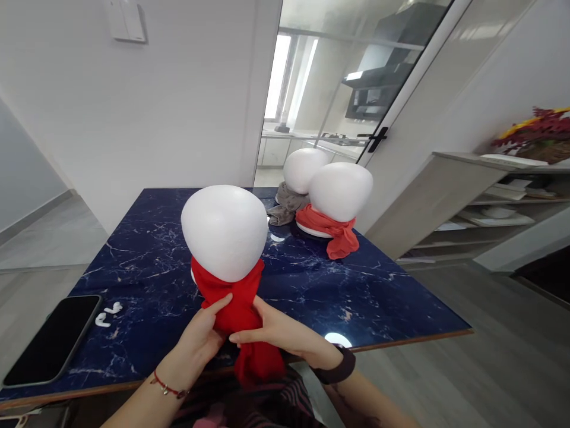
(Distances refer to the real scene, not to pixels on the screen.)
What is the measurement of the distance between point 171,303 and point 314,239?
1.500ft

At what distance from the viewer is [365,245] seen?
0.65 m

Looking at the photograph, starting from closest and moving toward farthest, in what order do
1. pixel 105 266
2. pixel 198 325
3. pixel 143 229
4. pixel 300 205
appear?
1. pixel 198 325
2. pixel 105 266
3. pixel 143 229
4. pixel 300 205

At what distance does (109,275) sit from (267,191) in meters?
0.71

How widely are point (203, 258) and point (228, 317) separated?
0.446 feet

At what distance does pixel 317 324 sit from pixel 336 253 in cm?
25.0

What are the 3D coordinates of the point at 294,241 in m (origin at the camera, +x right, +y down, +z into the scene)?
(0.023, 0.113, 0.599)

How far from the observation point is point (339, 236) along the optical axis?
2.034 ft

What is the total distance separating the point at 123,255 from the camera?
15.84 inches

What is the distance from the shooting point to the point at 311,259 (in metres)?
0.55

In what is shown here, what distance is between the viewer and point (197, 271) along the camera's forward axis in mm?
351

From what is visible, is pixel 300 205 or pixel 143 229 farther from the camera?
pixel 300 205

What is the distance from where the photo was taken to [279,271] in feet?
1.57

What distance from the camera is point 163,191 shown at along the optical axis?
2.399ft

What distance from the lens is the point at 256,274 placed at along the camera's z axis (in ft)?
1.18

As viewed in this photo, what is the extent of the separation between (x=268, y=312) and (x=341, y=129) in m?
3.01

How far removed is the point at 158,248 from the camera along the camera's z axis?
1.473 ft

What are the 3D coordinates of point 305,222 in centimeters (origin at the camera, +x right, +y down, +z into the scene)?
(5.9, 3.7, 63.8)

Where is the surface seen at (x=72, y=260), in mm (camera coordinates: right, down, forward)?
(-1781, 528, 1167)

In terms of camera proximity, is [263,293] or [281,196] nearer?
[263,293]

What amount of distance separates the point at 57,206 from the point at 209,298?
2440 millimetres

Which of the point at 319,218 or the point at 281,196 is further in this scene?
the point at 281,196

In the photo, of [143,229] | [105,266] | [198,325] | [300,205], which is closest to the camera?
[198,325]
